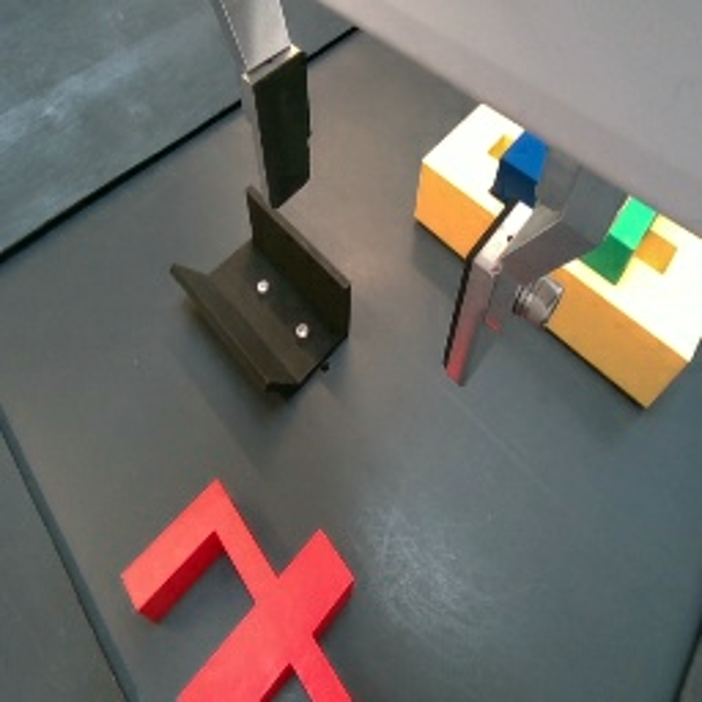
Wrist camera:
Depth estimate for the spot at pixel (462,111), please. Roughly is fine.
About 0.50m.
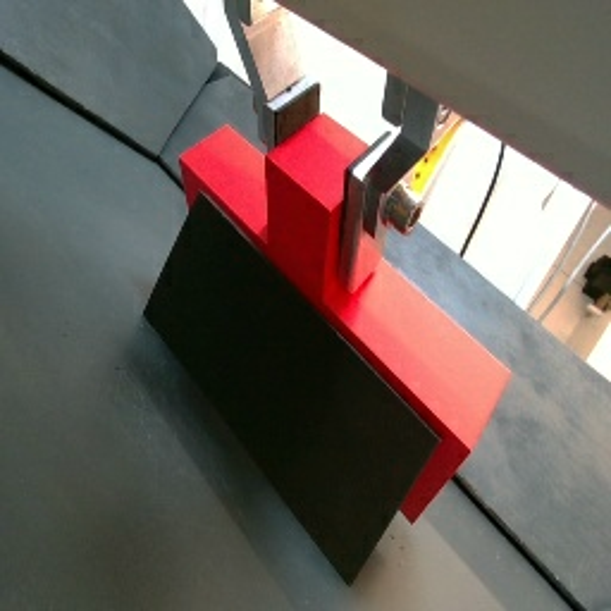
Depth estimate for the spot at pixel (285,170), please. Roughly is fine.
About 0.12m.
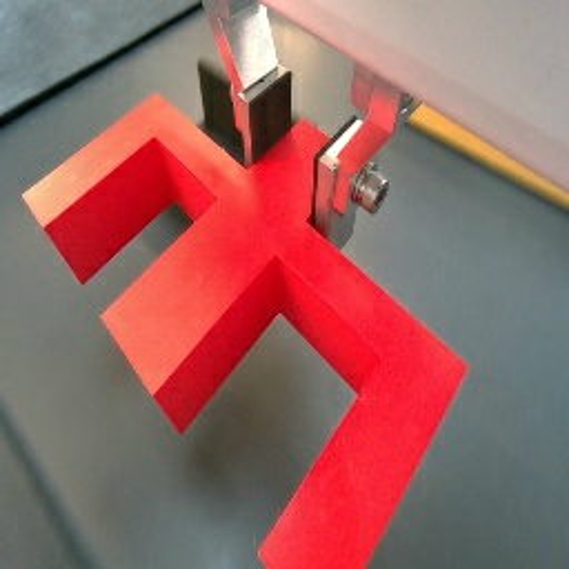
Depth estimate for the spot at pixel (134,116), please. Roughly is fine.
About 0.16m.
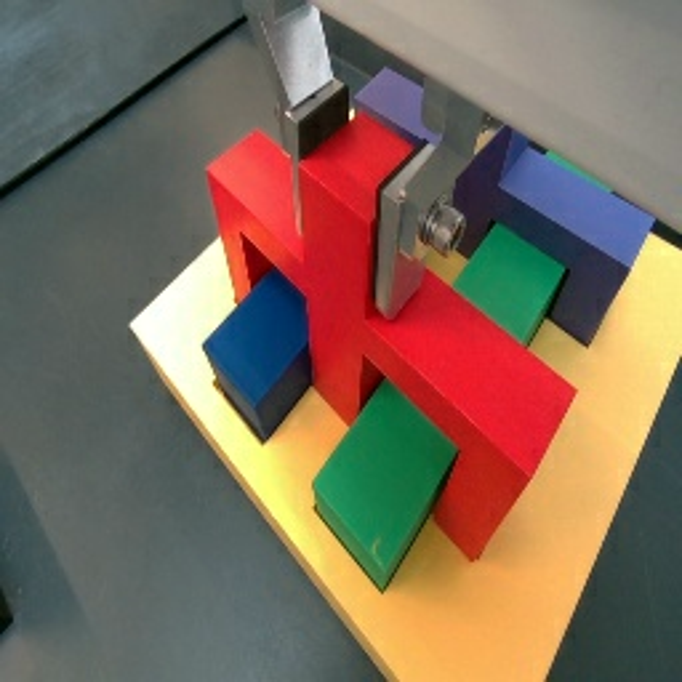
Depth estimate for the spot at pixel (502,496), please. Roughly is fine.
About 0.13m.
